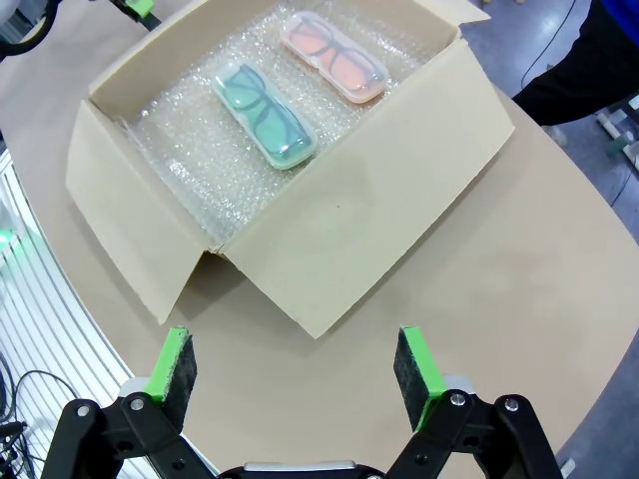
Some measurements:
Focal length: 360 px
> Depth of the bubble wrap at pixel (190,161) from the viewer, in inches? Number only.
16.1
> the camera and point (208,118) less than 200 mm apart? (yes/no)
No.
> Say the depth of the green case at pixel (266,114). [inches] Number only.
15.3
